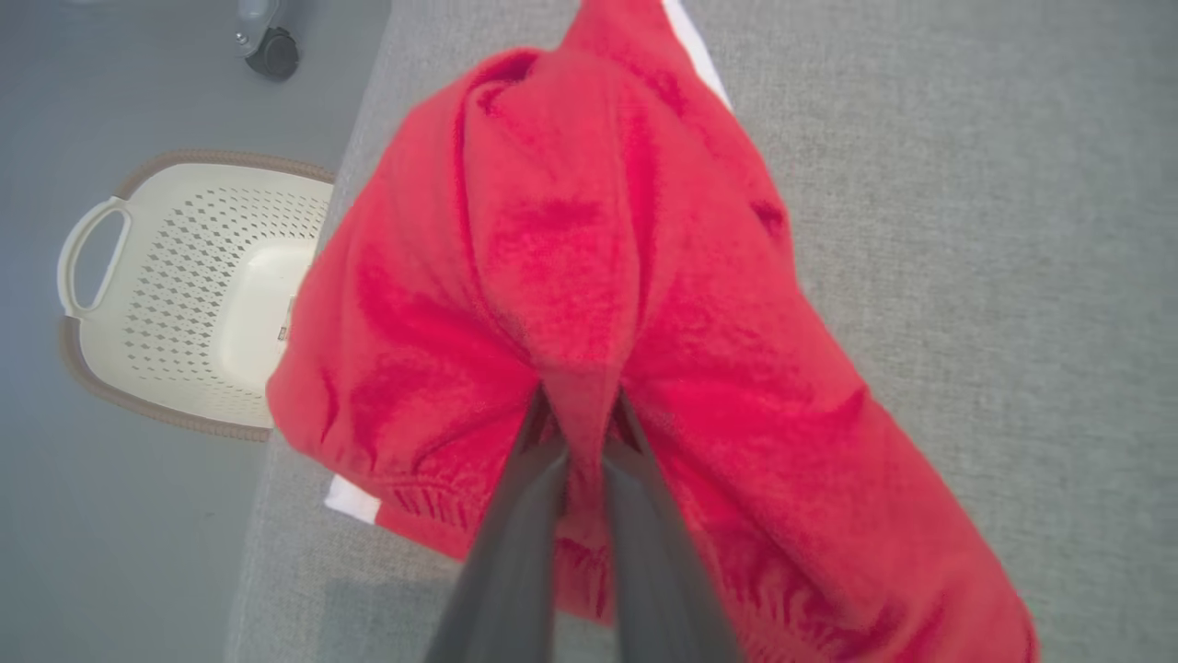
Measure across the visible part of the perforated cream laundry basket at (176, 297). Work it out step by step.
Real size: about 24.9 cm
Edge pixels: (146, 415), (214, 151)
Size in the image = sqrt((214 - 146)^2 + (415 - 151)^2) = 273 px
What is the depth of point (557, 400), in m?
0.080
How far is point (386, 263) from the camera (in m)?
0.096
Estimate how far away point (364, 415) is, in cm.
9.9
